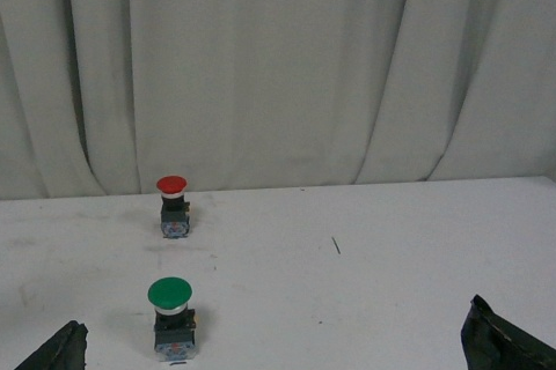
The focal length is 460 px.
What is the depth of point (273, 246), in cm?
58.8
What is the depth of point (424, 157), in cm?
69.9
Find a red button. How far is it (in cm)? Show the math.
Position in the image: (173, 184)
Edge pixels: (156, 185), (185, 185)
Size in pixels = 185 - 156 = 29 px
Actual size ~ 3.6 cm
Depth = focal length * actual size / size in pixels = 460 * 3.6 / 29 = 57.1 cm
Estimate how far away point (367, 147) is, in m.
0.68
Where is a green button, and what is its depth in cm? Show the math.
Position in the image: (169, 294)
Edge pixels: (148, 293), (191, 293)
Size in pixels = 191 - 148 = 43 px
Actual size ~ 3.7 cm
Depth = focal length * actual size / size in pixels = 460 * 3.7 / 43 = 39.6 cm
